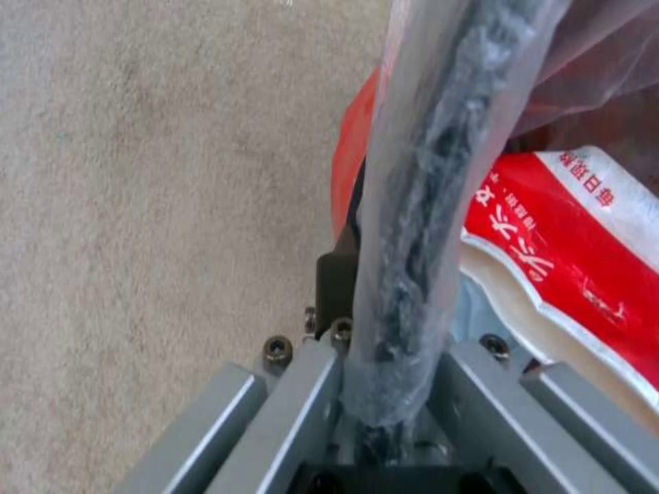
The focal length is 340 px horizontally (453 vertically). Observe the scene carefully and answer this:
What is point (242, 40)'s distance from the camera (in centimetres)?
38.4

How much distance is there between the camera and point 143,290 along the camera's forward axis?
36.4 cm

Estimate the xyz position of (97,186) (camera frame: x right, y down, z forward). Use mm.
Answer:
(-252, -49, 364)

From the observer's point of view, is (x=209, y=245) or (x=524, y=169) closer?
(x=524, y=169)

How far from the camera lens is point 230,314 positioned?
37.2 cm

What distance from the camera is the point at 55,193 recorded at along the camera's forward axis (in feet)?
1.182

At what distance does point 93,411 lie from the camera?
354 mm

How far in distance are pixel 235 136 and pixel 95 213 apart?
0.536 ft

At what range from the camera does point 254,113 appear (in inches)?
15.04

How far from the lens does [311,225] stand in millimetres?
385

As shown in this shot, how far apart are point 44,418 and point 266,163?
308 mm

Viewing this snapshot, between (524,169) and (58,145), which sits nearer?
(524,169)

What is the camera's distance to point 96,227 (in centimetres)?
36.2

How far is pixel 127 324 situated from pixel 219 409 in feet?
1.139

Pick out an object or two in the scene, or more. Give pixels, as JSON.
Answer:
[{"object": "clear bag", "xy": [412, 205]}]

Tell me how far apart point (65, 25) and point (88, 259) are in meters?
0.198

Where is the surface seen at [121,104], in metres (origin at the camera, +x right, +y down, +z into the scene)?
(-0.229, -0.118, 0.370)
